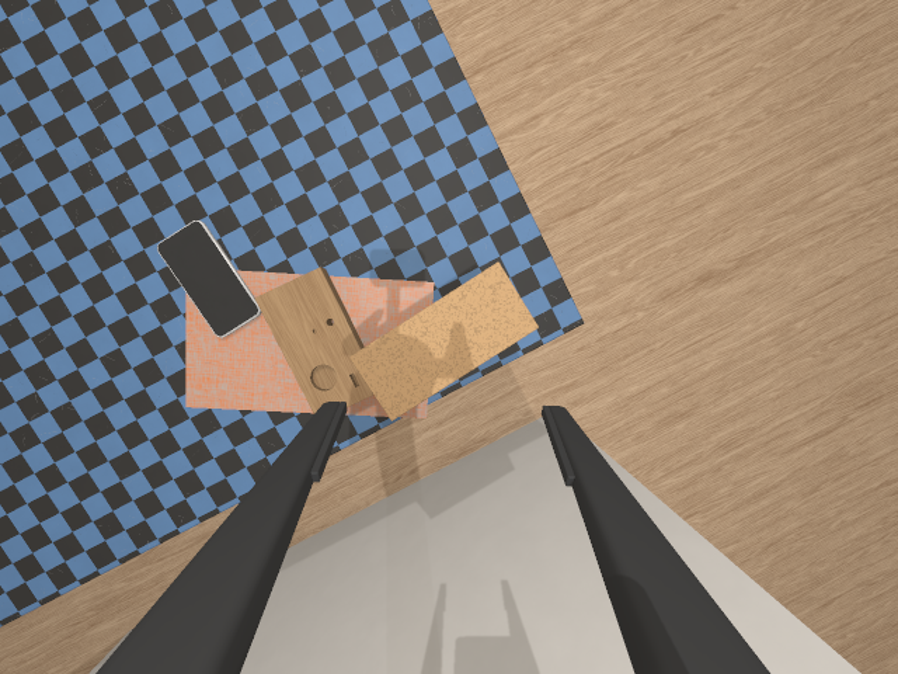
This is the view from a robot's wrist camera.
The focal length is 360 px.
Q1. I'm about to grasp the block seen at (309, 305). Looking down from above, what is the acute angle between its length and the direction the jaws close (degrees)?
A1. 64°

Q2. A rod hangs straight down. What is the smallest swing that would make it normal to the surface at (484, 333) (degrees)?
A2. 0°

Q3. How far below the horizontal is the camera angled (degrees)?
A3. 85°

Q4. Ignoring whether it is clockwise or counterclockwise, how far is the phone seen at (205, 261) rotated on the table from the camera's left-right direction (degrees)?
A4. 58°

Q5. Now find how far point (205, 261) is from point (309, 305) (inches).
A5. 6 inches

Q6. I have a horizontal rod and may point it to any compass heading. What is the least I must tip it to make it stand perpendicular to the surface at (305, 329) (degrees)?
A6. 89°

